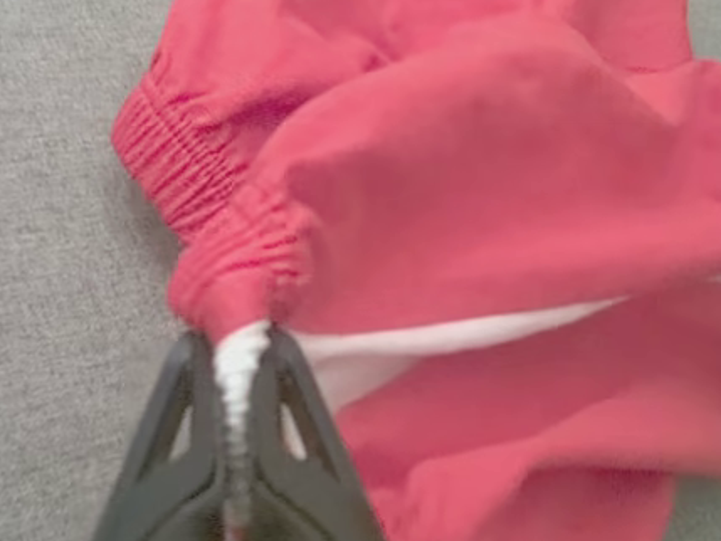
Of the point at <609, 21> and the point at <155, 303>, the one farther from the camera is the point at <609, 21>.
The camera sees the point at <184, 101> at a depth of 7.0in.
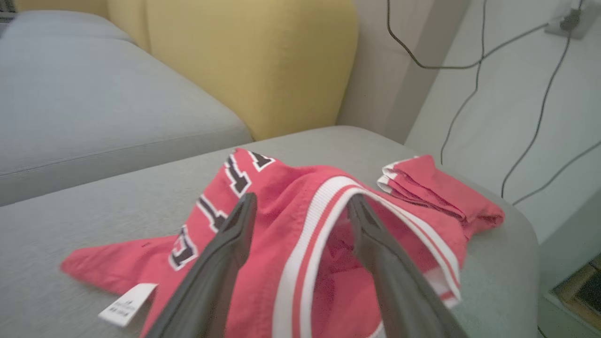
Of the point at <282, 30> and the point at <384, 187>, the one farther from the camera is the point at <282, 30>.
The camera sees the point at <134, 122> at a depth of 18.1in.
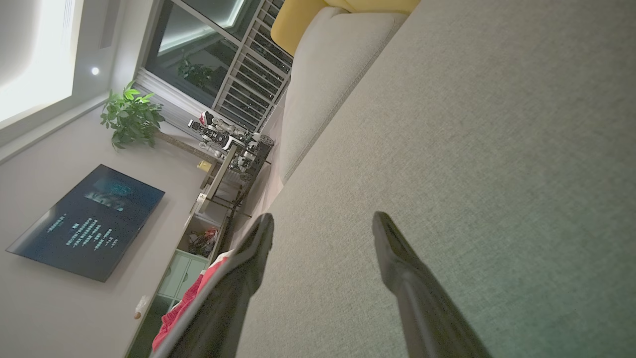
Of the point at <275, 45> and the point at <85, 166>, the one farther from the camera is the point at <275, 45>.
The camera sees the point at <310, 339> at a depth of 9.4in.
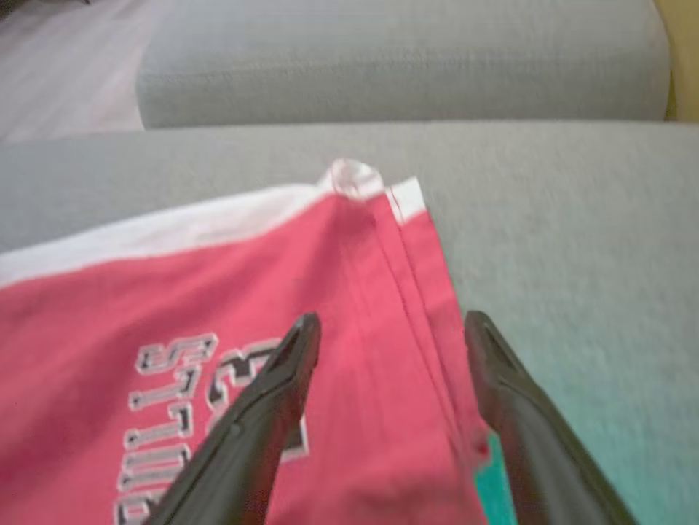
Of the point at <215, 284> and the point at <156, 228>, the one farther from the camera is the point at <156, 228>.
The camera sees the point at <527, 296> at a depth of 5.0in.
